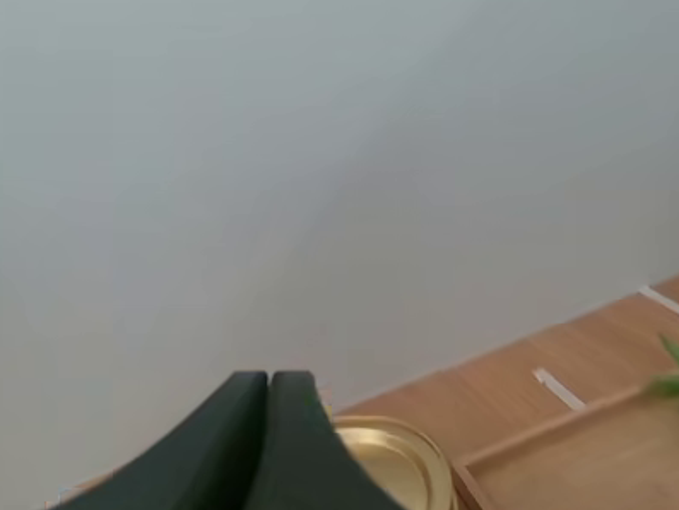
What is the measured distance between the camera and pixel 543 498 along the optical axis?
1.552 ft

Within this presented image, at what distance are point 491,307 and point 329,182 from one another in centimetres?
21.5

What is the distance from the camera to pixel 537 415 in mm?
566

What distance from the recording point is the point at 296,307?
590 mm

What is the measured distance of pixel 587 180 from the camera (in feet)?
2.074

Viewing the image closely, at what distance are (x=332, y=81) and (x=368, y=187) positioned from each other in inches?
3.77

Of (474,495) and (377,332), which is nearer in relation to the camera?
(474,495)

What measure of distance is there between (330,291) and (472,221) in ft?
0.478

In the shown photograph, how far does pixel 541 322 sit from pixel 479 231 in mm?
132

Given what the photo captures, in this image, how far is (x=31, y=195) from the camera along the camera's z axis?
0.492 m

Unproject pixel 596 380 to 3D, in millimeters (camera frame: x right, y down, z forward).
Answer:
(227, 111, 588)

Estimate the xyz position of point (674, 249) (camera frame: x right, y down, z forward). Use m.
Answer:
(0.353, -0.006, 0.695)

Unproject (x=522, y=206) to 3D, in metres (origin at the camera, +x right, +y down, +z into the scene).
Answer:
(0.171, -0.046, 0.621)

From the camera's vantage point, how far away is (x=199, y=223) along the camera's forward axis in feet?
1.764

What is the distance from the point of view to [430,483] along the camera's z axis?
426 mm

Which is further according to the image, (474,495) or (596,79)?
(596,79)

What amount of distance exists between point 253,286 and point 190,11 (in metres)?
0.227

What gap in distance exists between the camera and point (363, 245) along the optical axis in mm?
587

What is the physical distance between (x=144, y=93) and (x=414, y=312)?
309 millimetres

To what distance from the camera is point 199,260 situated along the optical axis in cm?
54.9

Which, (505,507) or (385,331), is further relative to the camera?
(385,331)
